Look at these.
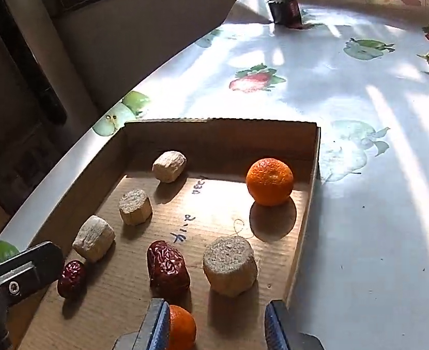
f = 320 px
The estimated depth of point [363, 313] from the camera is 0.163 m.
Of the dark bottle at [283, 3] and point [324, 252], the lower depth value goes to point [324, 252].
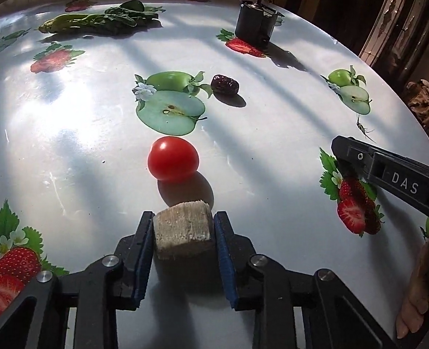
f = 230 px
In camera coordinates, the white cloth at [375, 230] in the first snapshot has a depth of 0.203 m.
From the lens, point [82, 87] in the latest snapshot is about 0.178 m away.
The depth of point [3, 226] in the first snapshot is 1.434 m.
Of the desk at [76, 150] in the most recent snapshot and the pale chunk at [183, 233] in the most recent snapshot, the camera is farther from the desk.
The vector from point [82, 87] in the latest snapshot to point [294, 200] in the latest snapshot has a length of 0.214 m.
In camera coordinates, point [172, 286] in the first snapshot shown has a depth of 0.190 m.
